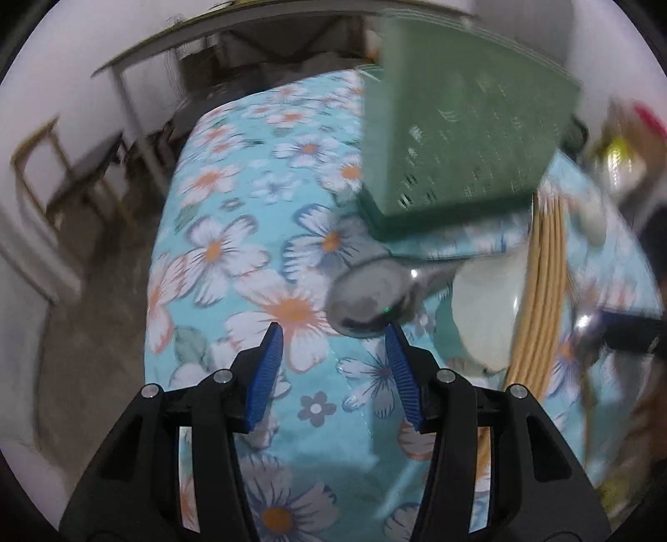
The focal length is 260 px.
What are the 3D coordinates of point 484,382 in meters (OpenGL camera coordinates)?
(0.087, -0.068, -0.119)

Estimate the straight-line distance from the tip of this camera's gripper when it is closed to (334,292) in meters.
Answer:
0.03

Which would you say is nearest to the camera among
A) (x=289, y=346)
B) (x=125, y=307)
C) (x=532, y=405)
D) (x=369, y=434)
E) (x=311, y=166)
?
(x=532, y=405)

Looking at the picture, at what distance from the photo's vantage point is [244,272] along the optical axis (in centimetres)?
16.3

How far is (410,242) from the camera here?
0.18 meters

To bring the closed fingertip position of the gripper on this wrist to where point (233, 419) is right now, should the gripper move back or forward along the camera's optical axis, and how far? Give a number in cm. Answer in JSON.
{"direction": "back", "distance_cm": 6.9}

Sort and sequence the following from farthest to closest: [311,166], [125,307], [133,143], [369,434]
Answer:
[133,143] → [125,307] → [311,166] → [369,434]

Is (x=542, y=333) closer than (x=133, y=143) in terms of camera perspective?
Yes

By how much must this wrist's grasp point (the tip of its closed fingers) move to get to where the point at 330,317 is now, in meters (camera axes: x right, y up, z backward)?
(-0.003, 0.004, -0.019)

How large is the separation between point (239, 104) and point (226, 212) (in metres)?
0.29

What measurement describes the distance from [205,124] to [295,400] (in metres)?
0.41

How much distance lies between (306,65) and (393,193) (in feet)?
3.96

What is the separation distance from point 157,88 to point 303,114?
1.74 meters

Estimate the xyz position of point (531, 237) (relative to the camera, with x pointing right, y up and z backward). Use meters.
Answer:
(0.172, 0.025, -0.176)

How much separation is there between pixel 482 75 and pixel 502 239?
0.14 metres

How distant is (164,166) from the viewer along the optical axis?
1139 mm

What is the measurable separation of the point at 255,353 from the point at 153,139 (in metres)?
1.58

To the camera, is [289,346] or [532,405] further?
[289,346]

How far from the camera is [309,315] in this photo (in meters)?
0.15

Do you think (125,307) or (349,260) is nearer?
(349,260)

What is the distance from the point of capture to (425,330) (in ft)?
0.47

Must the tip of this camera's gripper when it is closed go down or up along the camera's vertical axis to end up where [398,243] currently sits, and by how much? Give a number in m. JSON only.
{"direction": "up", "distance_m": 0.051}

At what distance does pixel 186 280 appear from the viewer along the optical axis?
0.16m

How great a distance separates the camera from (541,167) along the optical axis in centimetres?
15.5

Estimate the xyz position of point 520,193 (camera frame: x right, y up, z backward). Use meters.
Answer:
(0.164, 0.064, -0.177)

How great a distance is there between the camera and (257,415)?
0.236 ft

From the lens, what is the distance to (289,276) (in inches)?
6.49
